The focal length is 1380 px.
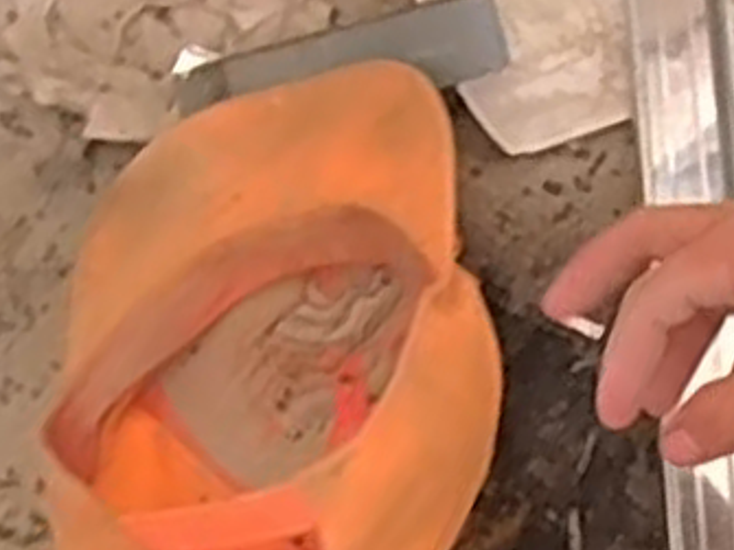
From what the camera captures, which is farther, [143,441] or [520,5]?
[520,5]

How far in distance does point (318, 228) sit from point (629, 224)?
17.3 cm

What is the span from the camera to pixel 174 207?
621 mm

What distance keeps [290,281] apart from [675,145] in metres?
0.184

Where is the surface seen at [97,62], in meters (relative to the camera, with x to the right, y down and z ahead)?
(-0.129, -0.102, 0.674)

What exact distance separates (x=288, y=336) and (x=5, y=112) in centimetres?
18.1

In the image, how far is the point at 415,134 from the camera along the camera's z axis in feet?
1.879

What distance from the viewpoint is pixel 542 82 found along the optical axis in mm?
655

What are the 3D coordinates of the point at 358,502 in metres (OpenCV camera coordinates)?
(-0.002, 0.073, 0.450)

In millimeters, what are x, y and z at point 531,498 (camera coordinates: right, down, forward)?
(72, 97, 603)

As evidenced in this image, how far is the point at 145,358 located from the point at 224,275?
0.048m

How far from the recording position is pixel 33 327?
0.645m

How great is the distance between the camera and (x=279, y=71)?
0.646m

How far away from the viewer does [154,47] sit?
674 mm

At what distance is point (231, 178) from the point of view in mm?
620

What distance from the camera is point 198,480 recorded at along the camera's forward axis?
593 millimetres

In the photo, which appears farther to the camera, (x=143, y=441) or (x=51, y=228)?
(x=51, y=228)

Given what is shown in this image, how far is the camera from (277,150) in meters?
0.620

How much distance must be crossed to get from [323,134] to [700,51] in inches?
7.24

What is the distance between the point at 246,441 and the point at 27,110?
0.197m
